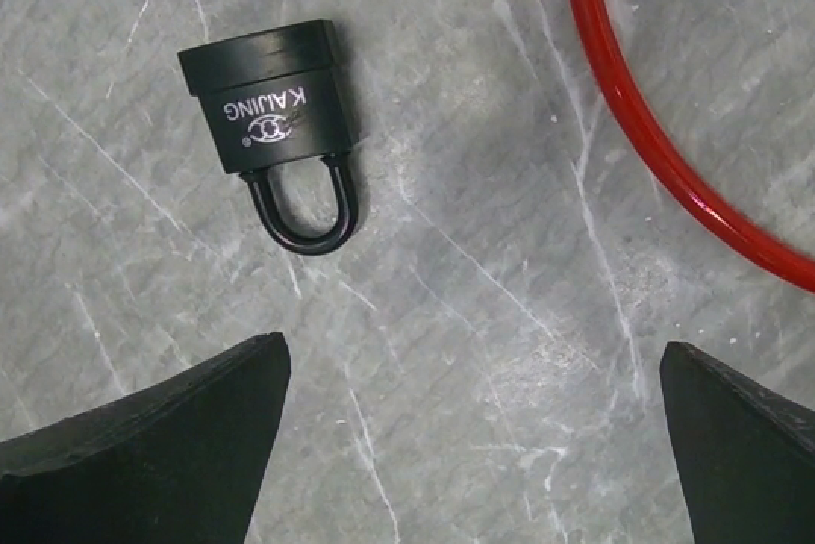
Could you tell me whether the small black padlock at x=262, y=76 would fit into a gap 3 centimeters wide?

No.

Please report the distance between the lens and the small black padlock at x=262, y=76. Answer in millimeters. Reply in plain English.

The camera is separated from the small black padlock at x=262, y=76 by 237 millimeters.

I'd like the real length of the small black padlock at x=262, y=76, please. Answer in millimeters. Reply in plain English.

Lengthwise, the small black padlock at x=262, y=76 comes in at around 87 millimeters.

